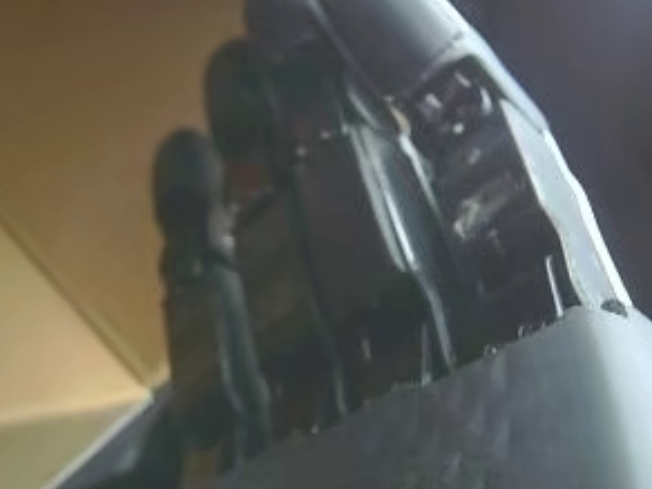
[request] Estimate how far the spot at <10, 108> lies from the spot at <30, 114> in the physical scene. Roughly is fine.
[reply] about 10 mm
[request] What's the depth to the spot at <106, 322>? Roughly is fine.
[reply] about 232 mm
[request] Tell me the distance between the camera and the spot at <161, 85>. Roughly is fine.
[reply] about 242 mm
